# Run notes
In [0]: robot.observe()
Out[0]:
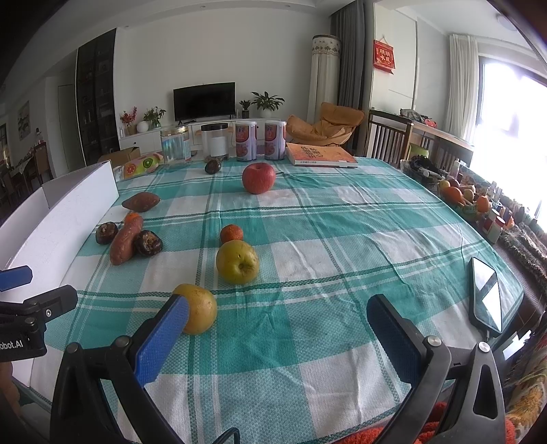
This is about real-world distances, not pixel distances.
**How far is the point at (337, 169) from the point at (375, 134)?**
My estimate is 78.4 inches.

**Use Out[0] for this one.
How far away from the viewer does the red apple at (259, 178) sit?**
The depth is 15.6 inches.

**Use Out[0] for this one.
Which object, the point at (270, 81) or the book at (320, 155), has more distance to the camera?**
It's the point at (270, 81).

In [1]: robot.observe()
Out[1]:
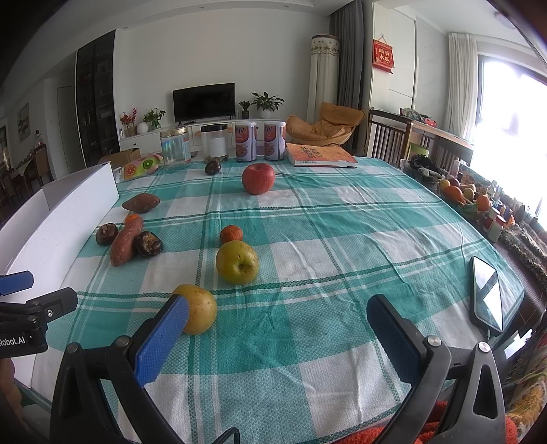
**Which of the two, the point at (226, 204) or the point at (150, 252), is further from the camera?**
The point at (226, 204) is more distant.

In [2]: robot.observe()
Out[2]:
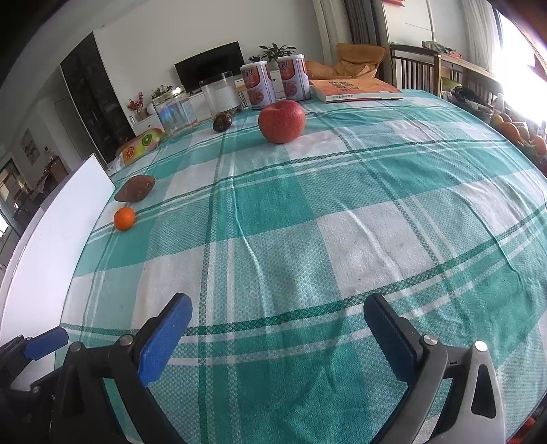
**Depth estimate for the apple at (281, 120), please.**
9.8 inches from the camera.

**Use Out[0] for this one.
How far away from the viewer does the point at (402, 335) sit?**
2.7 inches or so.

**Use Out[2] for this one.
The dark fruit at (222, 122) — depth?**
Close to 14.3 inches.

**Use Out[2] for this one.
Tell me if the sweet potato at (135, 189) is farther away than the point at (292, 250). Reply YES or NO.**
YES

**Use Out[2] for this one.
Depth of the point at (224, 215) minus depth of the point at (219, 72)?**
Just about -71.9 inches.

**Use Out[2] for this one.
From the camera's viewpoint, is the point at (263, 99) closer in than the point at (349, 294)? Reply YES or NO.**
NO

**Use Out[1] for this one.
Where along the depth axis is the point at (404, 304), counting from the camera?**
Estimated at 8.4 inches.

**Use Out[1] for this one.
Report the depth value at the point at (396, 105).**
78.2 inches from the camera.

